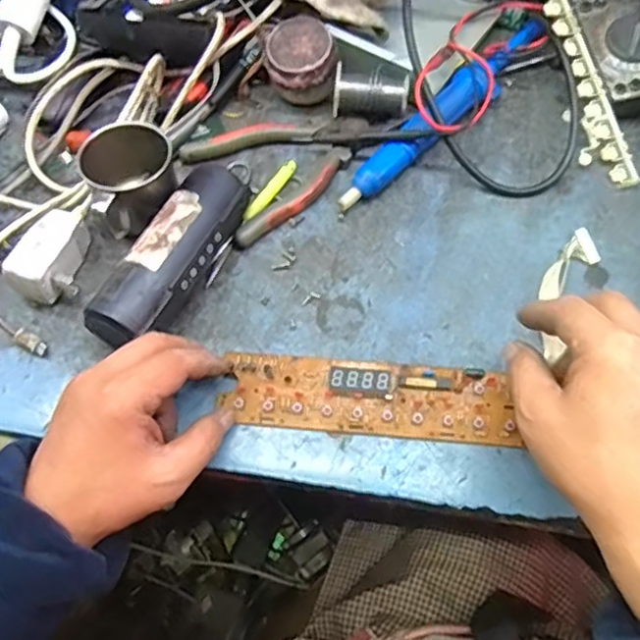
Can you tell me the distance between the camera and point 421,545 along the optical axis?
647 millimetres

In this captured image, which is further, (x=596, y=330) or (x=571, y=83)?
(x=571, y=83)

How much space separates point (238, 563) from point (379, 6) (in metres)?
0.926

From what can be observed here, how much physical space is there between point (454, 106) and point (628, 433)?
343 millimetres

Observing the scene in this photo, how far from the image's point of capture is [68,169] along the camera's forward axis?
55.2 cm

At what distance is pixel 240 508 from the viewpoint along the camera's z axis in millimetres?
1153

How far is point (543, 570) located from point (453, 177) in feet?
1.324

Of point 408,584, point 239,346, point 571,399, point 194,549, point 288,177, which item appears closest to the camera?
point 571,399

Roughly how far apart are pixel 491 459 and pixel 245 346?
0.188 m

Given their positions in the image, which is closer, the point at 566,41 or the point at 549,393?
the point at 549,393

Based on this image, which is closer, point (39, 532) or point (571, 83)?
point (39, 532)

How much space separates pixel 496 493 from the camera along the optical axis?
0.407 meters

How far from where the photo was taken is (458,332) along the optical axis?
466mm

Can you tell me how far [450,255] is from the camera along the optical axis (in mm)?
501

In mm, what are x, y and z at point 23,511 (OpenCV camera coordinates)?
(-162, 105, 347)

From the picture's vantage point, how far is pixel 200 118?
0.573m

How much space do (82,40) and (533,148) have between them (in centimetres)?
41.9

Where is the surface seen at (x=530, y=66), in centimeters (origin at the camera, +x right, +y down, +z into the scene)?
(20.2, -24.3, 60.9)

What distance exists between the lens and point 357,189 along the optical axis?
0.516m

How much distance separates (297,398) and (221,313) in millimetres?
94

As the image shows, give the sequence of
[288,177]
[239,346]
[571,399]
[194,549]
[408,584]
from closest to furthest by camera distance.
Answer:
[571,399], [239,346], [288,177], [408,584], [194,549]

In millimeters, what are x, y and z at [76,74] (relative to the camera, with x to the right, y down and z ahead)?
(-215, -216, 559)

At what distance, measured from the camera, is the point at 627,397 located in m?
0.313
